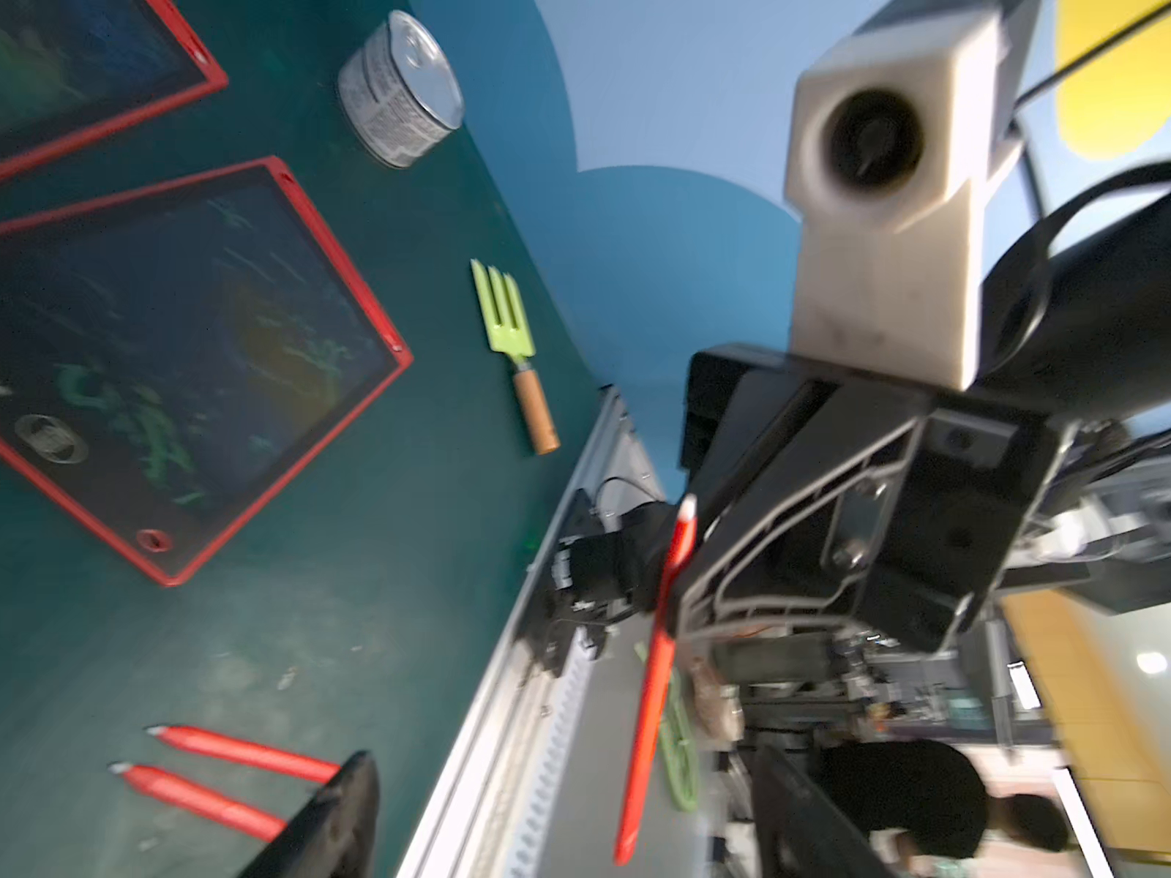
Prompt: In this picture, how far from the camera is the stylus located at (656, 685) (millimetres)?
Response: approximately 126 mm

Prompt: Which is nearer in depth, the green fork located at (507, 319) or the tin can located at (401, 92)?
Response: the tin can

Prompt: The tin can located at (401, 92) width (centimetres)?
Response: approximately 9 cm

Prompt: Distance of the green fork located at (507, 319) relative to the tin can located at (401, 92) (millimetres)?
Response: approximately 189 mm

